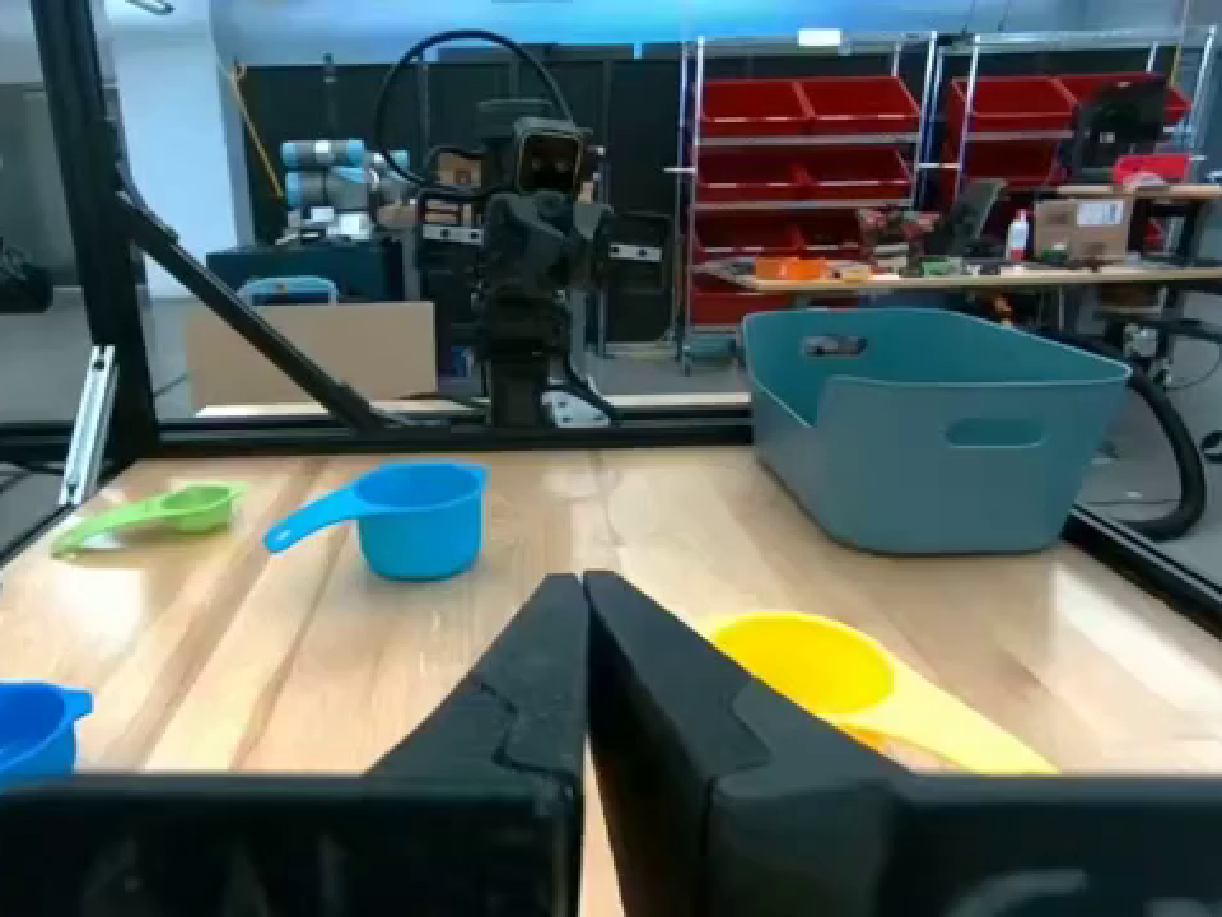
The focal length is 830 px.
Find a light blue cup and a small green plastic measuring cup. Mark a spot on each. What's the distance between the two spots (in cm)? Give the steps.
Light blue cup: pixel (431, 538), depth ≈ 50.2 cm
Small green plastic measuring cup: pixel (189, 510), depth ≈ 58.9 cm
Offset in the image plane ≈ 18.1 cm
Depth offset = 58.9 − 50.2 = 8.7 cm
Total distance = √(offset in the image plane² + depth offset²) = √(18.1² + 8.7²) = 20.1 cm
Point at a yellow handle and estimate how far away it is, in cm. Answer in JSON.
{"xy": [917, 717], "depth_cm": 30.5}
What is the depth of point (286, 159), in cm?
261.4
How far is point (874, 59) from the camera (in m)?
3.958
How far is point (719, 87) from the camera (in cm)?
391.1
